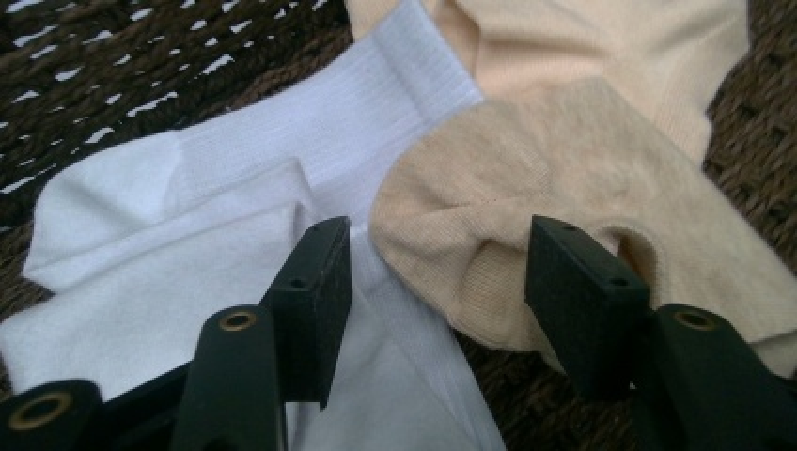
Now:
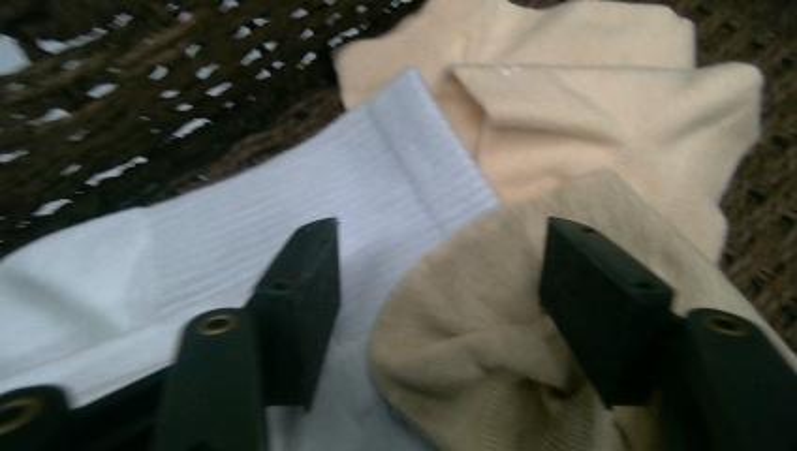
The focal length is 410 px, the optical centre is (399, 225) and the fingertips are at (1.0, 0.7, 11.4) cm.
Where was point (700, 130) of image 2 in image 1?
[687, 41]
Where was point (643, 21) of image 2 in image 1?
out of view
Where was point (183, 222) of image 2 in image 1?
[211, 142]
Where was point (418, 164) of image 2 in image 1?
[418, 80]
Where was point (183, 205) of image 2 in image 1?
[211, 128]
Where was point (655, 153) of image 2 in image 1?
[641, 62]
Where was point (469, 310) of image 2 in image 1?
[467, 186]
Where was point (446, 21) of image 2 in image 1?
out of view
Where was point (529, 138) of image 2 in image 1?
[521, 53]
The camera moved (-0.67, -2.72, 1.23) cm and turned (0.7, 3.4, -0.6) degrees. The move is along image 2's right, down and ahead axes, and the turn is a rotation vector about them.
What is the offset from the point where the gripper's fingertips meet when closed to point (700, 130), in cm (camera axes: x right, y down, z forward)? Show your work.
Match in image 1: (687, 41)
Lens distortion: small
Without the rotation = (687, 41) rotated by (-0.7, -3.4, 0.6) degrees = (652, 57)
Shift in y = 57 − 130 = -73 px
Pixels from centre = 57 − 225 = -168 px
Depth = (focal length × move down − pixels from centre × move ahead) / shift = (410 × (-2.72) − (-168) × 1.23) / (-73) = (-1115.2 − (-206.64)) / (-73) = -908.56 / (-73) = 12.4 cm
Right of the camera = (x − centre x) × depth / focal length = (700 − 399) × 12.4 / 410 = 9.1 cm
Down from the camera = (y − centre y) × depth / focal length = (130 − 225) × 12.4 / 410 = -2.9 cm
Offset = (right, down, depth) − fingertips = (9.1, -2.9, 12.4) − (1.0, 0.7, 11.4) = (8.1, -3.6, 1.0) cm
If I closed now, would that point be between the fingertips? no
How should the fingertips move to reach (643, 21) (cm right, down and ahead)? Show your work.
Match in image 1: out of view, so can't triangulate
Depth ≈ 13.8 cm
Right of the camera ≈ 8.3 cm
Down from the camera ≈ -7.0 cm
Offset = (right, down, depth) − fingertips = (8.3, -7.0, 13.8) − (1.0, 0.7, 11.4) = (7.3, -7.7, 2.4) cm
If I closed now, would that point be between the fingertips? no
